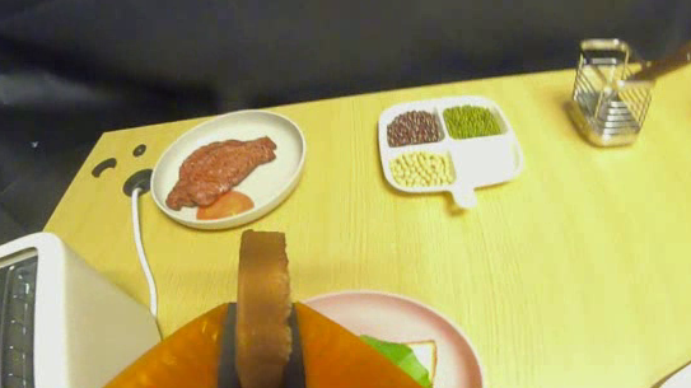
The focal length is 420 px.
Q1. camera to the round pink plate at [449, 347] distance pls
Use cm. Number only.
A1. 29.3

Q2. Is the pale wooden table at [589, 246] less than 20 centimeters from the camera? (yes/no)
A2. No

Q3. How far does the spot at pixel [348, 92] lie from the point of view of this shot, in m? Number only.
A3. 0.617

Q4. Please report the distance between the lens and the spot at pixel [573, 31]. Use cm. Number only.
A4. 52.9

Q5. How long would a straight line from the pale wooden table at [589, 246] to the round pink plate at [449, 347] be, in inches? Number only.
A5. 7.0

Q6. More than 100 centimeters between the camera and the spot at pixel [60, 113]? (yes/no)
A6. No

